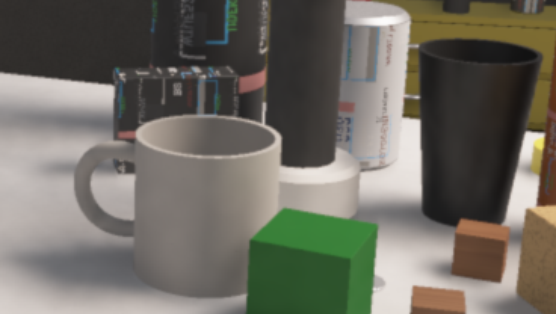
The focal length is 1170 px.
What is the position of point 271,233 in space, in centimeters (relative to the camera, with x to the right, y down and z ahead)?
(-0.4, 3.7, 57.7)

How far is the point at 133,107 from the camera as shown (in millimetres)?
786

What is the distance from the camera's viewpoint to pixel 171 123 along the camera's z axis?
66.0 cm

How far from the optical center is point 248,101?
2.863ft

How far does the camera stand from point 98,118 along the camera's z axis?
0.926 m

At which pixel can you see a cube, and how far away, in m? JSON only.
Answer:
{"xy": [310, 280], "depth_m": 0.563}

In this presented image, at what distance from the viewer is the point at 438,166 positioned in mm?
734

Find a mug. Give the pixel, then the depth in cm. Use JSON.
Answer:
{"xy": [191, 200], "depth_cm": 60.2}

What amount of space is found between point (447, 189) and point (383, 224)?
45 mm

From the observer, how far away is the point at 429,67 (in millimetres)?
718

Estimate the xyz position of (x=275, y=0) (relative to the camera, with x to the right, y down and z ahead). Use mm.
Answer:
(-1, -94, 703)

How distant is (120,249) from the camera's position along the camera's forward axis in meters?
0.674

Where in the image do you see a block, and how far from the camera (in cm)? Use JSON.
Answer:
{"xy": [481, 251], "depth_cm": 66.1}

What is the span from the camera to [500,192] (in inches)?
29.00
